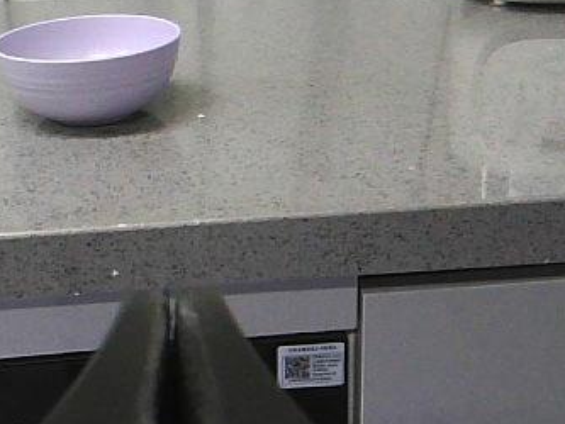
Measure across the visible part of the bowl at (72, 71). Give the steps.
Physical size ≈ 11.4 cm
Opposite edges: (4, 76), (173, 64)
Size in pixels = √((173 − 4)² + (76 − 64)²) = 169 px
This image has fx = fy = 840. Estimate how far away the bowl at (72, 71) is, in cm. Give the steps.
Depth = focal length × physical size ÷ size in pixels = 840 × 11.4 ÷ 169 = 56.7 cm
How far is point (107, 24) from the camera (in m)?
0.659
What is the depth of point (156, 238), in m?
0.449
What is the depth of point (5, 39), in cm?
62.0
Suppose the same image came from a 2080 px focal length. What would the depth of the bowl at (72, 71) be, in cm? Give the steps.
Depth = focal length × physical size ÷ size in pixels = 2080 × 11.4 ÷ 169 = 140.3 cm
